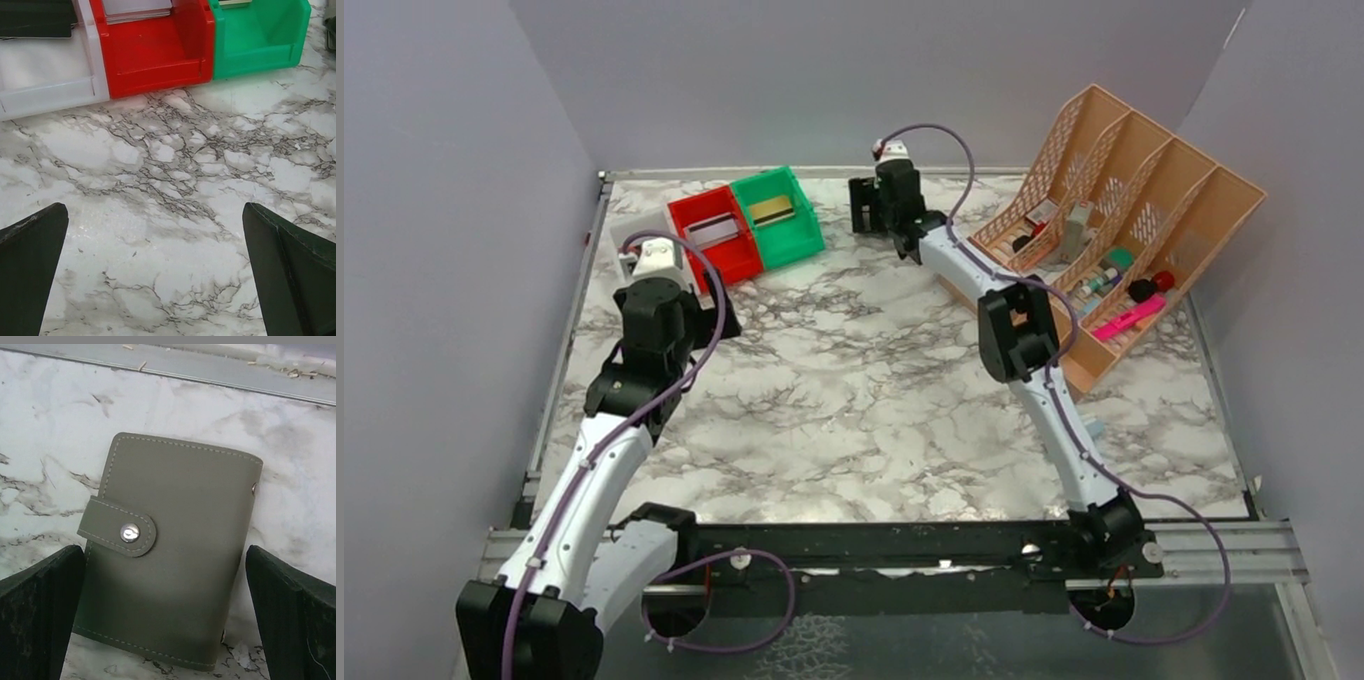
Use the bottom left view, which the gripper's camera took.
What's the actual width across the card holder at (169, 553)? Something like 3.1 in.
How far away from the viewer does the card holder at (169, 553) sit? I'd estimate 5.7 in.
